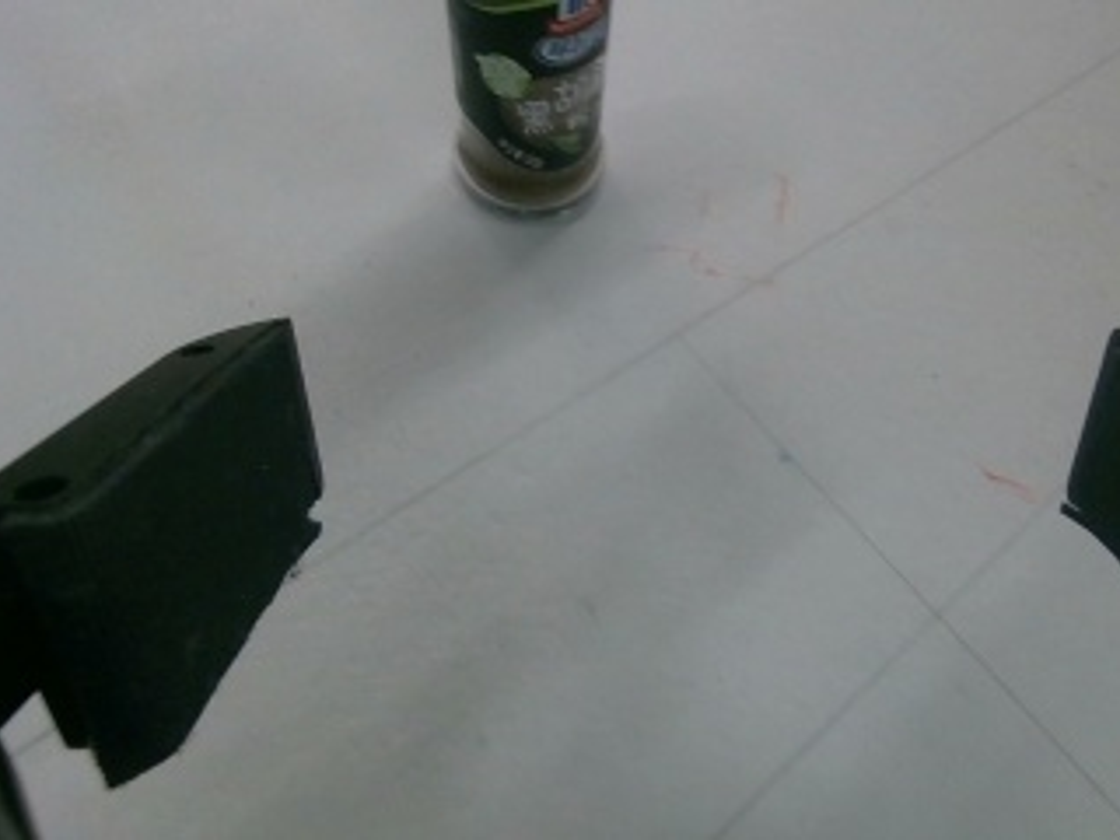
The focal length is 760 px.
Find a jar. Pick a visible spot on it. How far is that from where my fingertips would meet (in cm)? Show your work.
Where the fingertips would meet: at (681, 387), depth: about 10.8 cm
Jar: at (530, 106), depth: about 17.5 cm
Ahead = object depth - fingertip depth = 17.5 - 10.8 = 6.7 cm
Right of the fingertips: about -3.2 cm
Down from the fingertips: about -6.8 cm
Straight-line distance = sqrt(ahead^2 + right^2 + down^2) = sqrt(6.7^2 + (-3.2)^2 + (-6.8)^2) = 10.1 cm
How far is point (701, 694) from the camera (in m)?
0.155
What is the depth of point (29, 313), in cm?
17.6
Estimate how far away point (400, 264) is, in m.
0.196
